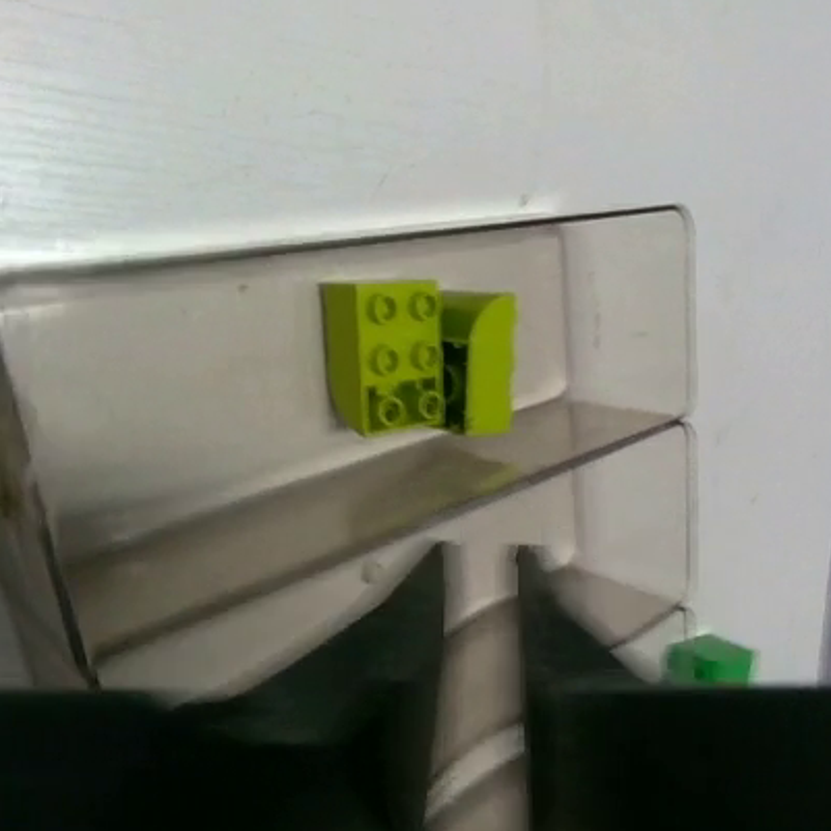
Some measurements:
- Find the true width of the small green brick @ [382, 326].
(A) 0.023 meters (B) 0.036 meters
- (B)
